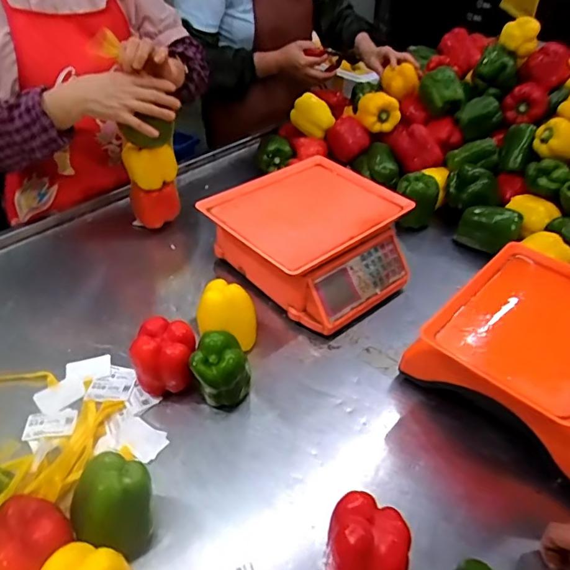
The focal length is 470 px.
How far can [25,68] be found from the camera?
0.82m

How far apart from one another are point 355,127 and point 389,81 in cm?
19.7

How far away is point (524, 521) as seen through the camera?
0.53 metres

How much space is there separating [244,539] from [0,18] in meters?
0.82

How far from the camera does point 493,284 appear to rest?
645 mm

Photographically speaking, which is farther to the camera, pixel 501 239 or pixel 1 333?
pixel 501 239

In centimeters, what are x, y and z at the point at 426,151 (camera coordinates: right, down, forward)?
(29.1, -27.6, 96.5)

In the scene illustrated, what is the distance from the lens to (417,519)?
52.9cm

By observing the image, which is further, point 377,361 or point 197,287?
point 197,287

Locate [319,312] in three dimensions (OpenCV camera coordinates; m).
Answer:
(0.052, 0.041, 0.702)

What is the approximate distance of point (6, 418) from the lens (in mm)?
602

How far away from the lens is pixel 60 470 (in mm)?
533

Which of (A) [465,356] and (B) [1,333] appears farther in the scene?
(B) [1,333]

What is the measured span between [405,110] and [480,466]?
0.77 metres

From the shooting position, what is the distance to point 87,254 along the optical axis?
89.2cm

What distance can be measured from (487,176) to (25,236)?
87.7 cm

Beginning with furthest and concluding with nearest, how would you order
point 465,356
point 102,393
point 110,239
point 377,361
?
point 110,239 > point 377,361 > point 102,393 > point 465,356

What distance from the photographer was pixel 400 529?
44.0 cm

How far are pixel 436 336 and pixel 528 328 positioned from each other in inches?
4.92

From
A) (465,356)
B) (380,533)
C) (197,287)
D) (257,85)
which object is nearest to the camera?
(380,533)

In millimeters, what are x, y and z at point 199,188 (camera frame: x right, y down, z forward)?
(-192, -217, 1052)

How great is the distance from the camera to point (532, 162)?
0.90 metres

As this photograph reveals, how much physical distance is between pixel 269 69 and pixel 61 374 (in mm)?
873
